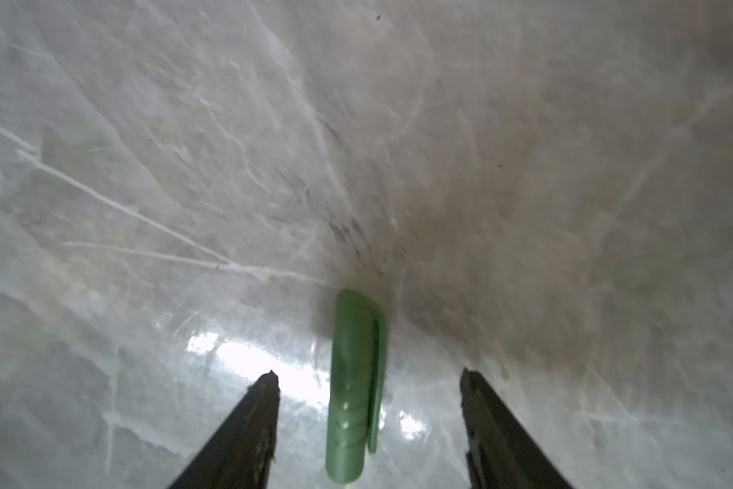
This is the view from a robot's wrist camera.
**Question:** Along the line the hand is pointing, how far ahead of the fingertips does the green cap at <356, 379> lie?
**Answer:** Around 0.9 cm

